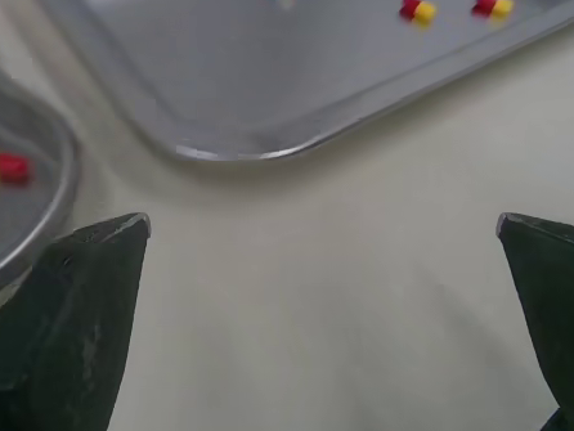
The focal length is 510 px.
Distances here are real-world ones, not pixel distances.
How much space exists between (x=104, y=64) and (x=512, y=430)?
171 mm

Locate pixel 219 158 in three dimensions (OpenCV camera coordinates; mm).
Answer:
(-20, -17, 154)

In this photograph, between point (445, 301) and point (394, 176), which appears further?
point (394, 176)

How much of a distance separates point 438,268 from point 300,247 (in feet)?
0.149

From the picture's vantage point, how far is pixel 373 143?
0.643ft

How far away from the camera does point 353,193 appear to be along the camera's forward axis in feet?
0.590

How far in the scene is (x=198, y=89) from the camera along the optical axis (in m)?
0.205

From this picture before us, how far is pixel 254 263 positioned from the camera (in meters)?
0.159

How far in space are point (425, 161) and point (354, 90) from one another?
47 millimetres

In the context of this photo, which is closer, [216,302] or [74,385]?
[74,385]

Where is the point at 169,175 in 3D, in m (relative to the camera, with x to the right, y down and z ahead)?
(-0.040, -0.014, 0.171)

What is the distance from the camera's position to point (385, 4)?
0.267 meters

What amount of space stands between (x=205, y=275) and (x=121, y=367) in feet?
0.218

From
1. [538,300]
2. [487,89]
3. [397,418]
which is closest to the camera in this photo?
[538,300]

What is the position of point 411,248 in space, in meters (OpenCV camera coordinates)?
(0.041, 0.011, 0.170)

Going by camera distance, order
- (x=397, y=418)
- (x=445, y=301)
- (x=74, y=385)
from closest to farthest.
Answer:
(x=74, y=385), (x=397, y=418), (x=445, y=301)

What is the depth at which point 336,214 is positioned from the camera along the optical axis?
0.569 ft

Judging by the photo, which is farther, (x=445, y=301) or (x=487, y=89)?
(x=487, y=89)

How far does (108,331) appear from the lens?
0.262 feet

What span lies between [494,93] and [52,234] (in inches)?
7.42

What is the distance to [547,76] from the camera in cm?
23.6

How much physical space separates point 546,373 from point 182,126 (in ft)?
0.392

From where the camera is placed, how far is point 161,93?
0.199m
